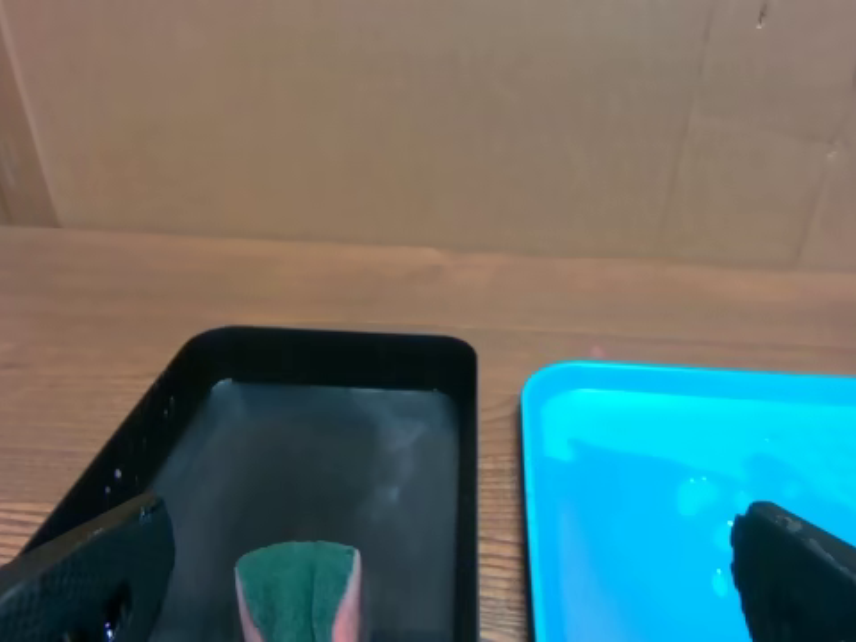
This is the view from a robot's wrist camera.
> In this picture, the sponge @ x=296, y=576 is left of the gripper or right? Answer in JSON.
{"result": "left"}
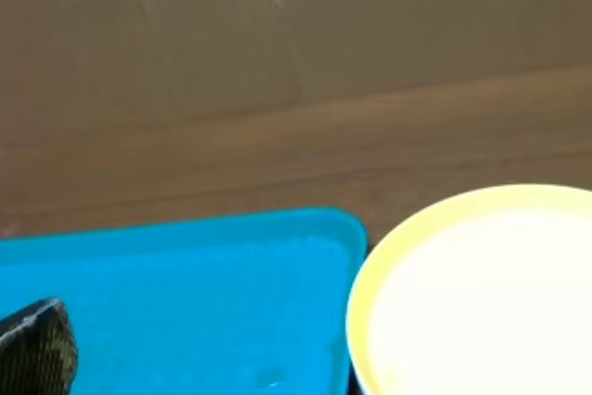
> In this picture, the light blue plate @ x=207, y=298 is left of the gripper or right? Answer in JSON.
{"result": "left"}
